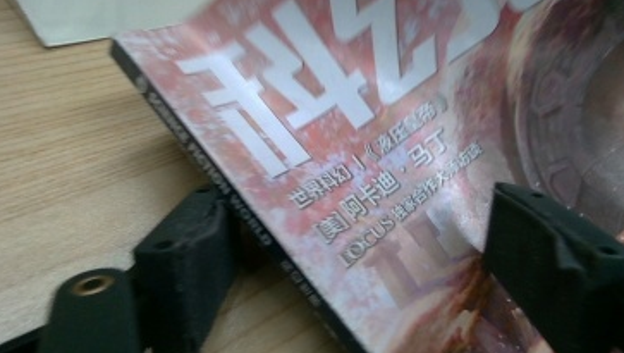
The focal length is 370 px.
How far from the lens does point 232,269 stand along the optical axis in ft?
0.306

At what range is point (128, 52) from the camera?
8.7 centimetres

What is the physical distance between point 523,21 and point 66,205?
0.435 ft

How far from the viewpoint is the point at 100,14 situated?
14.4cm

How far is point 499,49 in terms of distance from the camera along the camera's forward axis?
0.342 ft

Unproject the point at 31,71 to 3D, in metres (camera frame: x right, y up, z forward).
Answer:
(-0.088, 0.033, 0.121)

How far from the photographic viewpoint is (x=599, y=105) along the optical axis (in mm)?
100

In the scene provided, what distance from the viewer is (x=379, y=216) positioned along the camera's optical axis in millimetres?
91

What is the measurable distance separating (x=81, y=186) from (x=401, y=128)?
0.089m

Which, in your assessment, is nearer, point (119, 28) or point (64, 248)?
point (64, 248)

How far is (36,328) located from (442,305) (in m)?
0.090

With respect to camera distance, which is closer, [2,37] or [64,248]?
[64,248]

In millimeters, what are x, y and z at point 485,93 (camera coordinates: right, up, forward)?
(50, 24, 106)

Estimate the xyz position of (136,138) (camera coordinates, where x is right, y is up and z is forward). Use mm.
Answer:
(-54, 12, 117)

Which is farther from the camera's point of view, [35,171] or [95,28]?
[95,28]

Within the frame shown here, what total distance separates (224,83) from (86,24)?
3.21 inches

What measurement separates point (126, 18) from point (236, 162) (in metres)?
0.104

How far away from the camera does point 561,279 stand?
0.213 ft

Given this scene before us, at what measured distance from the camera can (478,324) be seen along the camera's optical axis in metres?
0.086

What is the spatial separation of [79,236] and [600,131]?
0.141 m

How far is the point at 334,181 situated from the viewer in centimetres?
9.1
